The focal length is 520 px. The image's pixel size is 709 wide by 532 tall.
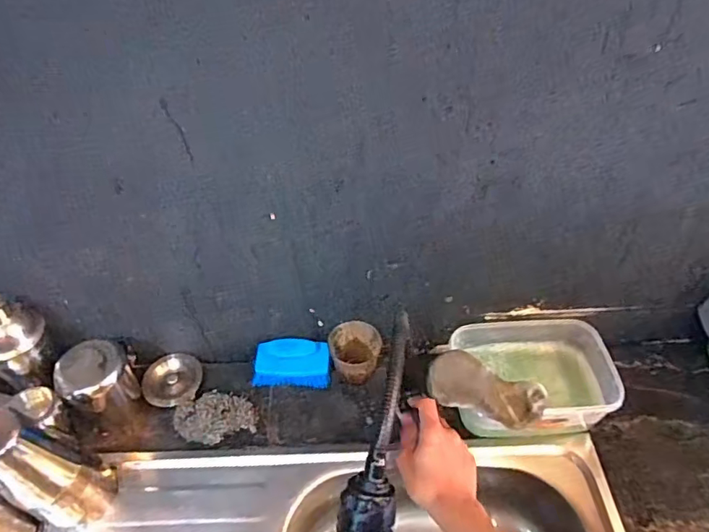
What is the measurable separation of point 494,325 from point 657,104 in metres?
0.350

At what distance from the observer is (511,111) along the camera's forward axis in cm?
51.7

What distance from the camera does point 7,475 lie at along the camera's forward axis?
528mm

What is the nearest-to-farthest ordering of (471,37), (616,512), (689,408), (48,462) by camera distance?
(471,37)
(48,462)
(616,512)
(689,408)

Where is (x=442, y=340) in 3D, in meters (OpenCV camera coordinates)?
(0.127, 0.107, 0.758)

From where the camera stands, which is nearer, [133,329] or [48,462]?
[48,462]

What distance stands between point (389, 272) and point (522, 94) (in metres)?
0.272

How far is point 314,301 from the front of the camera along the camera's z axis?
71.6 centimetres

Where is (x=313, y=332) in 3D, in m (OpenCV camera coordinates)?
(-0.060, 0.097, 0.753)

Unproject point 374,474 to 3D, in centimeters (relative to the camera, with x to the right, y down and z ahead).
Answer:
(1.6, 17.8, 44.4)

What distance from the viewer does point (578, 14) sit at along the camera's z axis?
0.451 m

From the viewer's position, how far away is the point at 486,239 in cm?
65.2

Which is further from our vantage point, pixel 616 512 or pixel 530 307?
pixel 530 307

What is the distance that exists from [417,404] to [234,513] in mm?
266

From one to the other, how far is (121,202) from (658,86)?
1.918ft

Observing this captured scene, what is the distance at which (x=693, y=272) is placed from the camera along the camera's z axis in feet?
2.318

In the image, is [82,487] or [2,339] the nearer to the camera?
[82,487]

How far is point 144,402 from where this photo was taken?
0.740 m

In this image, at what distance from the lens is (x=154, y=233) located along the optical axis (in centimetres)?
63.5

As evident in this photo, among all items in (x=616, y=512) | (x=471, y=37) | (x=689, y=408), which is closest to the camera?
(x=471, y=37)

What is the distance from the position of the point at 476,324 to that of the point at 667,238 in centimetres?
25.9

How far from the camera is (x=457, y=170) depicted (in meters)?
0.559

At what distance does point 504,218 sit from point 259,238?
0.963ft
